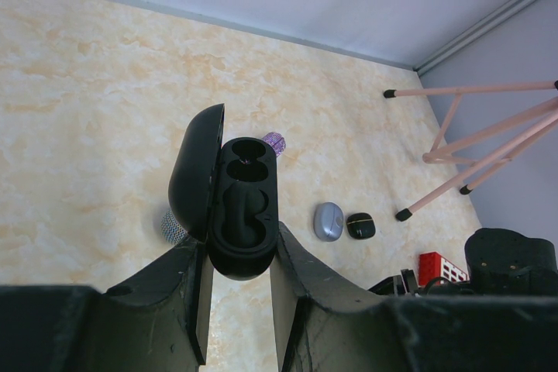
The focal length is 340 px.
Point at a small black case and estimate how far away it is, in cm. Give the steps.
Position in the image: (361, 225)
Edges: (357, 213), (363, 238)
Size in pixels = √((363 - 357)² + (238 - 213)²) = 26 px
Physical size ≈ 4.3 cm
Distance = focal length · physical size / size in pixels = 340 · 4.3 / 26 = 56.2 cm
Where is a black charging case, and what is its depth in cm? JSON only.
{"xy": [241, 209], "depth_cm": 11.3}
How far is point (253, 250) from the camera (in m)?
0.11
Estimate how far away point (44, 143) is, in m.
0.37
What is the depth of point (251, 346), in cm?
41.2
